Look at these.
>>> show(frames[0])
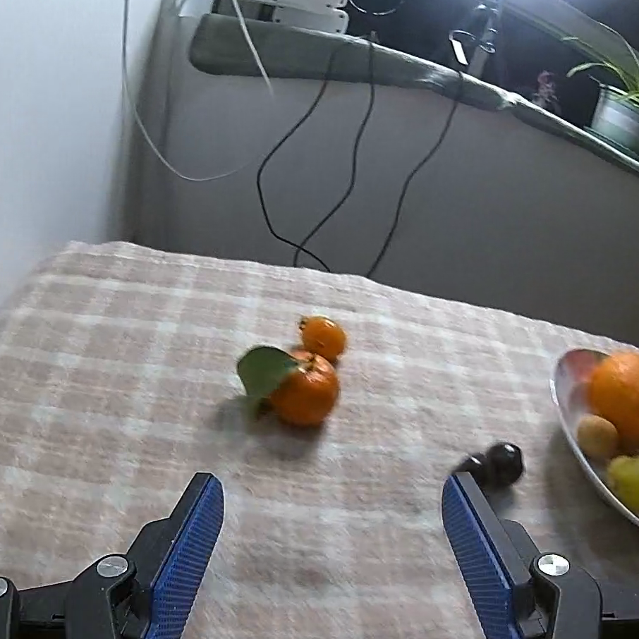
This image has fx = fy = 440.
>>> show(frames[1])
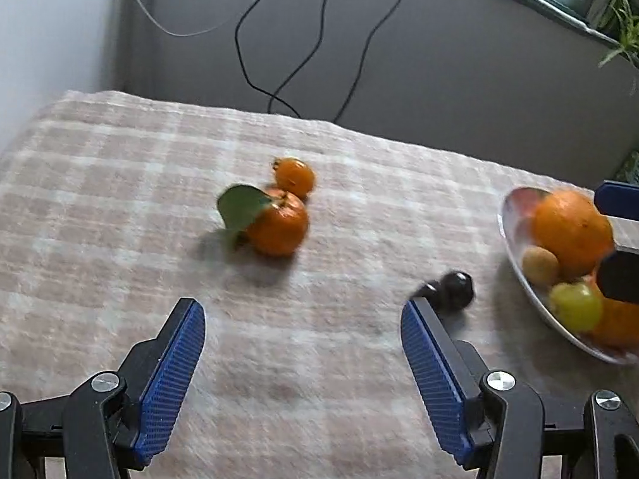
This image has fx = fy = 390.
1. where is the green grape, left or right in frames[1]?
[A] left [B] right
B
